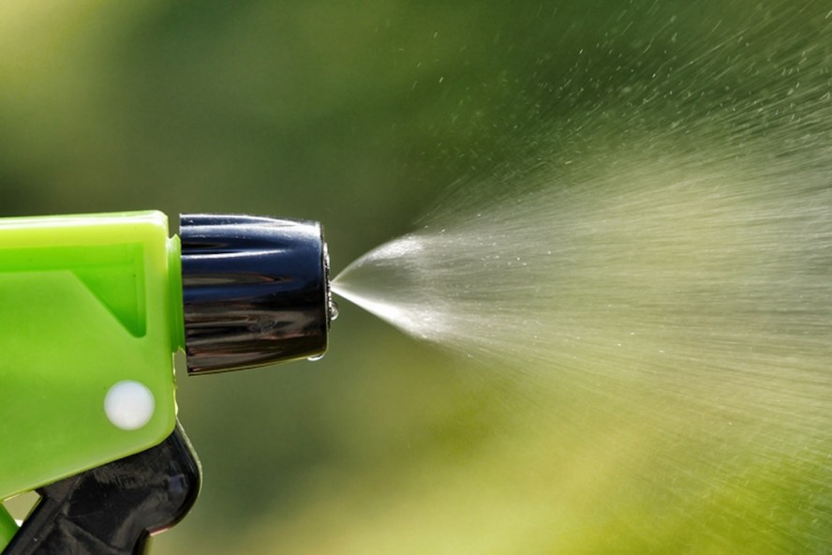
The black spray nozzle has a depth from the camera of 23cm.
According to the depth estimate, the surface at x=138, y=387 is 23cm from the camera.
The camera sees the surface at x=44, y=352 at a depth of 23cm.
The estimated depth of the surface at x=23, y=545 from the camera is 23cm.
